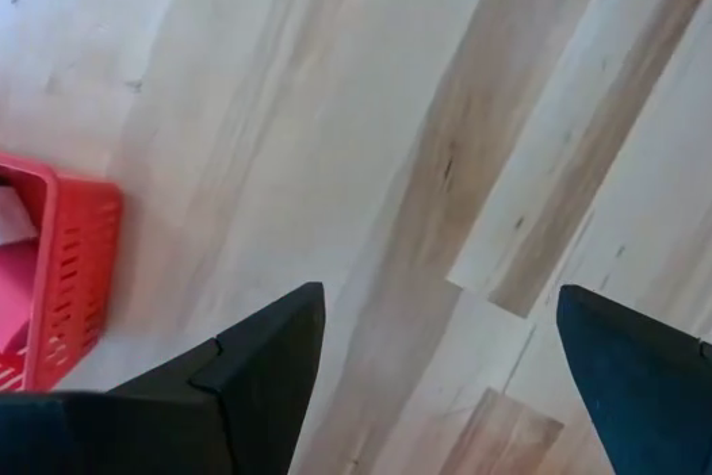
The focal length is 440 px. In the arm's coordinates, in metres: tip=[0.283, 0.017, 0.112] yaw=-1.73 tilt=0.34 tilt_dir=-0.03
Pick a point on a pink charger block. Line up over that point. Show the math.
Pink charger block: at (2, 267)
Going straight down, the gripper lands at: (431, 270)
Offset right in the picture ≈ -0.202 m
Offset up in the picture ≈ 0.002 m
Picture right, in the arm's axes = (cos(yaw), sin(yaw)) = (cos(-1.73), sin(-1.73)) = (-0.159, -0.987)
Picture up, in the arm's axes = (-sin(yaw), cos(yaw)) = (0.987, -0.159)
Move = offset right × picture right + offset up × picture up = -0.202 × (-0.159, -0.987) + 0.002 × (0.987, -0.159) = (0.034, 0.199) m
New position = tip + move = (0.283, 0.017) + (0.034, 0.199) = (0.317, 0.216) m
Length of the move = √(0.034² + 0.199²) = 0.202 m
Lined up already (within 0.02 m)? 0.202 ≥ 0.02, so no
